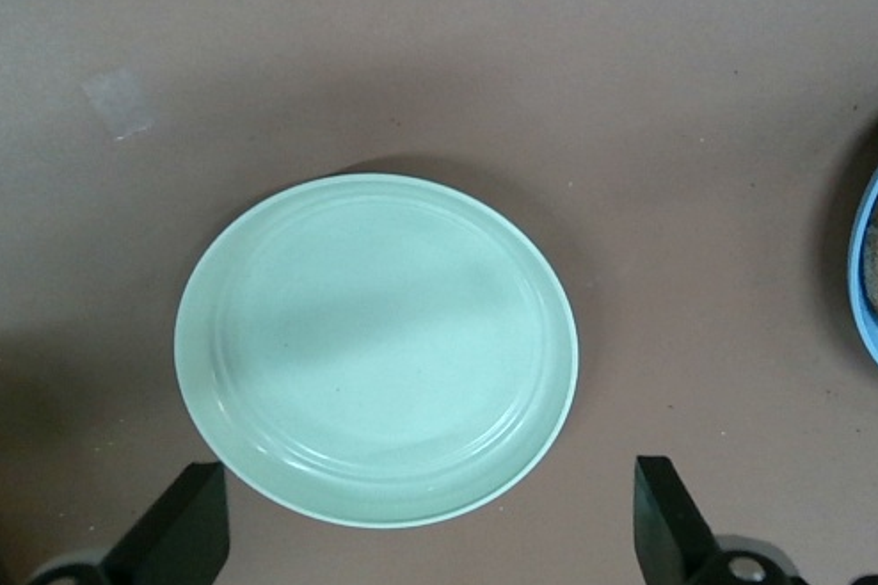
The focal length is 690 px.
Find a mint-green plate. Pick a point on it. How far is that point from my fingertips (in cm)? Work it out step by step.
Where the fingertips would meet: pixel (435, 474), depth ≈ 16.4 cm
Mint-green plate: pixel (379, 345), depth ≈ 36.2 cm
Forward = object depth - fingertip depth = 36.2 - 16.4 = 19.8 cm
Right of the fingertips ≈ -4.2 cm
Down from the fingertips ≈ 0.7 cm
Total distance = √(forward² + right² + down²) = √(19.8² + (-4.2)² + 0.7²) = 20.3 cm
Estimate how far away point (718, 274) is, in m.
0.363
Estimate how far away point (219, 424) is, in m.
0.354
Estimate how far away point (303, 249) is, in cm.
34.0
